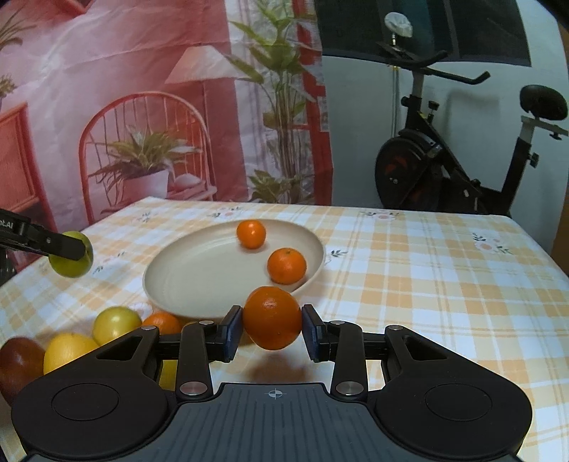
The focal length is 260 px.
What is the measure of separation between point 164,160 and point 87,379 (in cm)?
76.9

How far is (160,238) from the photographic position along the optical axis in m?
0.41

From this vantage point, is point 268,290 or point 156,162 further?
point 156,162

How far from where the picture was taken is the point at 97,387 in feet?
0.16

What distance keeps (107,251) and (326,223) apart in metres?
0.36

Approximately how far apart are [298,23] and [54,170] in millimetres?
959

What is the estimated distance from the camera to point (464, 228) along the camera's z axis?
32.9cm

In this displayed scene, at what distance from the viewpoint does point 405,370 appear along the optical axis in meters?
0.06

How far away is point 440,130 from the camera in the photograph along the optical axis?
43.91 inches

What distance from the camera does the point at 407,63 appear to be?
0.75 meters

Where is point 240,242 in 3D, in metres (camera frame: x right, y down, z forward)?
(-0.039, -0.007, 0.333)

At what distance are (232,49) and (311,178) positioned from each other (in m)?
0.57

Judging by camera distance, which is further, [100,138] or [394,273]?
[100,138]

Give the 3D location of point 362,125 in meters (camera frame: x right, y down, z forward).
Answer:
(0.520, -0.707, 1.355)

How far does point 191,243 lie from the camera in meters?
0.34

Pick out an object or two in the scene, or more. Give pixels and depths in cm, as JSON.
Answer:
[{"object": "plate", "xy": [199, 274], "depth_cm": 29.3}, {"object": "green fruit", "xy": [71, 265], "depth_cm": 18.2}]

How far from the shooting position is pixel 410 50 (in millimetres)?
1142

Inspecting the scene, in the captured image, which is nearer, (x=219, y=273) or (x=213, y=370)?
(x=213, y=370)
